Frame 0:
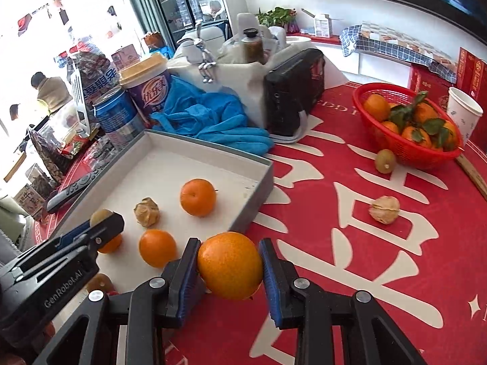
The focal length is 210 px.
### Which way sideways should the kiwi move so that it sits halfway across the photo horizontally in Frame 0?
Left.

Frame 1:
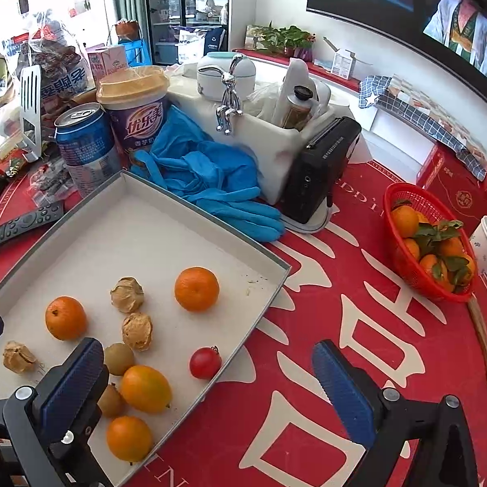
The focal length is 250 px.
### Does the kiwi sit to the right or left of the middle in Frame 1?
Left.

